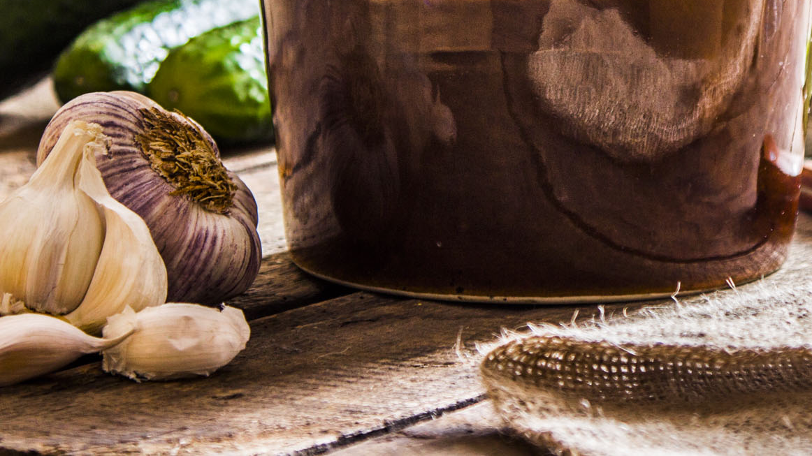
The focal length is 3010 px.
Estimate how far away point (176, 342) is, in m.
0.801
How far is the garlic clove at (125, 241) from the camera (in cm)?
80.6
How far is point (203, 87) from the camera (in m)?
1.000
